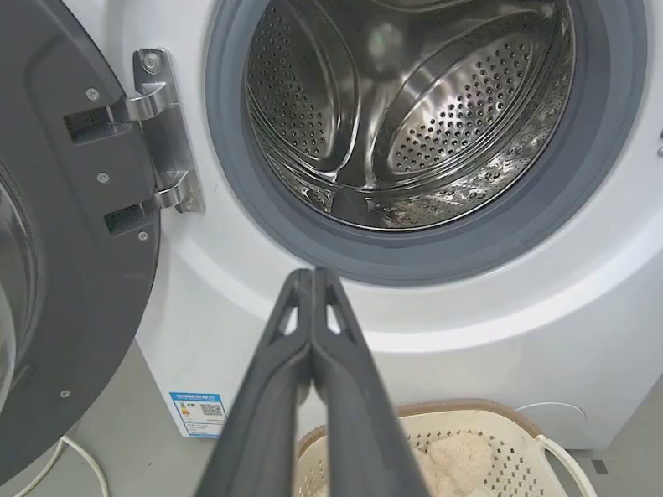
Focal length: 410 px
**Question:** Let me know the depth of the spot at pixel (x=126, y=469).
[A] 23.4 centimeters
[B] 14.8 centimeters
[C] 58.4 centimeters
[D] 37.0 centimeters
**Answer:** C

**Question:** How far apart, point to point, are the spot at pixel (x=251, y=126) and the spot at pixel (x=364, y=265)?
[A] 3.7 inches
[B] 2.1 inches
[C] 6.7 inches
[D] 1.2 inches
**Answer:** C

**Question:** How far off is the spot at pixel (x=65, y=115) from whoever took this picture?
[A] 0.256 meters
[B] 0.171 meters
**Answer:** A

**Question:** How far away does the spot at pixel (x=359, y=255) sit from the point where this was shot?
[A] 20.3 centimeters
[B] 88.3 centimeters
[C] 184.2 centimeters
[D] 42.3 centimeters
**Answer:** D

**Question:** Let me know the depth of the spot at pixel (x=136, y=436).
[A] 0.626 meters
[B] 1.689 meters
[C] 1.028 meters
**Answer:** A

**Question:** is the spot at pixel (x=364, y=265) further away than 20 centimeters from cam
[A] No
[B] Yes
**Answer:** B

